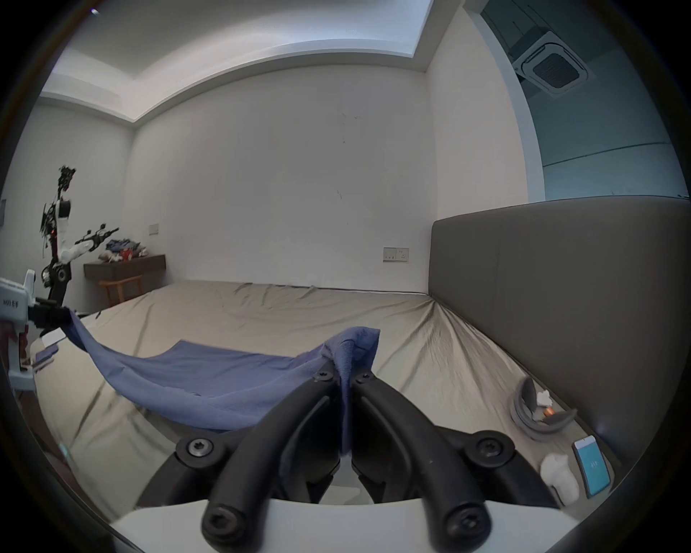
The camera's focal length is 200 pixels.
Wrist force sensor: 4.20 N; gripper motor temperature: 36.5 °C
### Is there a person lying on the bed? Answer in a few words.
No, nobody is there.

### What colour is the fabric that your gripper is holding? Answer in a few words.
Greyish blue.

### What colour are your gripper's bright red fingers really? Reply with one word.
Black

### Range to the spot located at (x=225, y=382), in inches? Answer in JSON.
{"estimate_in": 16.0}

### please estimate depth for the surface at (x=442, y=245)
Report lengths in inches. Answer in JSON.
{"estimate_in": 43.4}

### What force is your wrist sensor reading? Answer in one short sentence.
My wrist force sensor reads 4.20 N.

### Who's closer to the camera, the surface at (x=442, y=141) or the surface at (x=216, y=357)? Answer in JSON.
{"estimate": "surface at (x=216, y=357)"}

